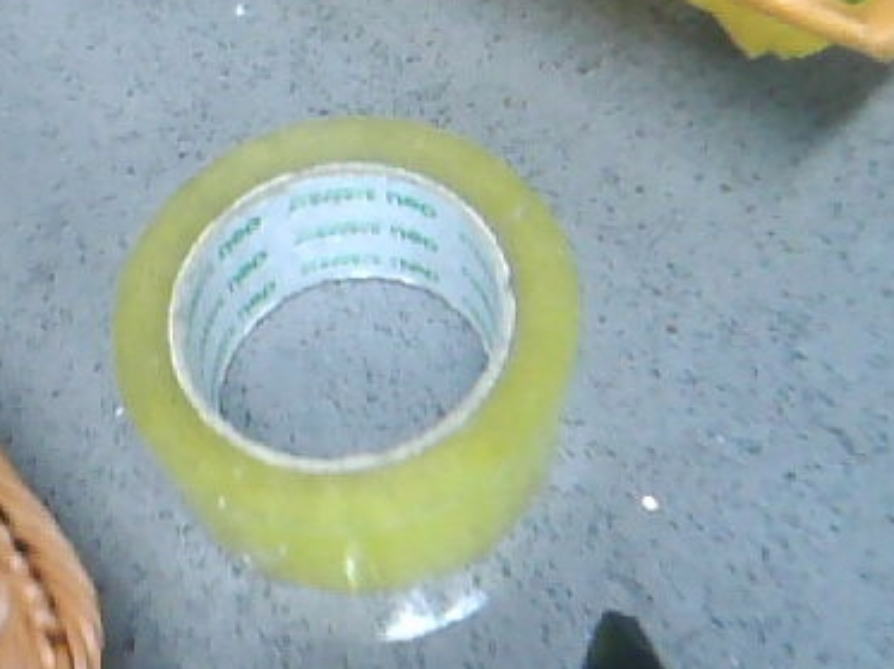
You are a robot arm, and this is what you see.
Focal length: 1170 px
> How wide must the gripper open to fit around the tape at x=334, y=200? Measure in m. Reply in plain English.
Side to side, the width of the tape at x=334, y=200 is about 0.108 m.
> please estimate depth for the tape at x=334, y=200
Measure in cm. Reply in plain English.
Looking through the camera, the tape at x=334, y=200 is about 30.1 cm away.
